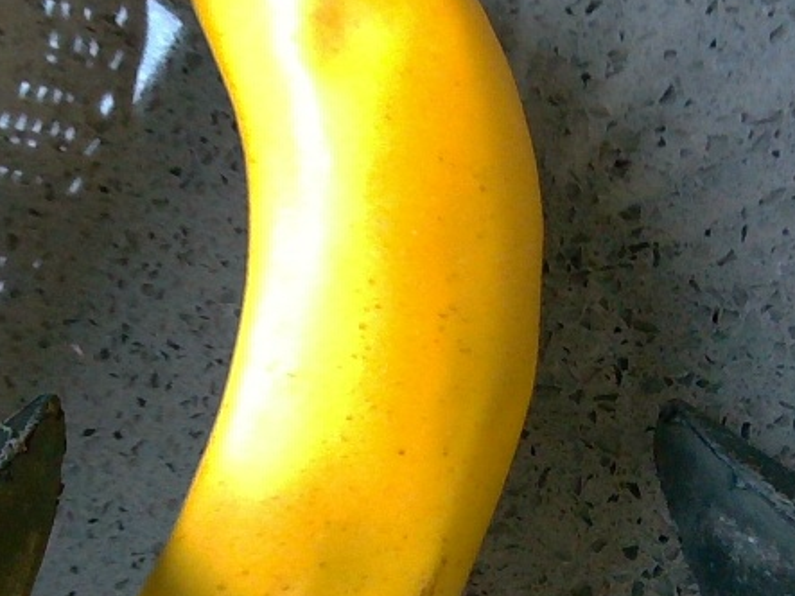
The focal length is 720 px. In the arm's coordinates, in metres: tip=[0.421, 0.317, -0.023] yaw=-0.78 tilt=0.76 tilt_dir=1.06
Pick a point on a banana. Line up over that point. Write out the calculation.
Banana: at (320, 555)
Going straight down, the gripper lands at: (357, 420)
Gap right in the image ≈ -0.002 m
Gap up in the image ≈ -0.015 m
Image right, in the arm's axes = (cos(yaw), sin(yaw)) = (cos(-0.78), sin(-0.78)) = (0.711, -0.703)
Image up, in the arm's axes = (-sin(yaw), cos(yaw)) = (0.703, 0.711)
Move = gap right * image right + gap up * image up = -0.002 * (0.711, -0.703) + (-0.015) * (0.703, 0.711) = (-0.012, -0.009) m
Goal = tip + move = (0.421, 0.317) + (-0.012, -0.009) = (0.409, 0.308) m
Distance to move = sqrt((-0.012)^2 + (-0.009)^2) = 0.015 m
Lined up before moving (within 0.02 m)? 0.015 < 0.02, so yes
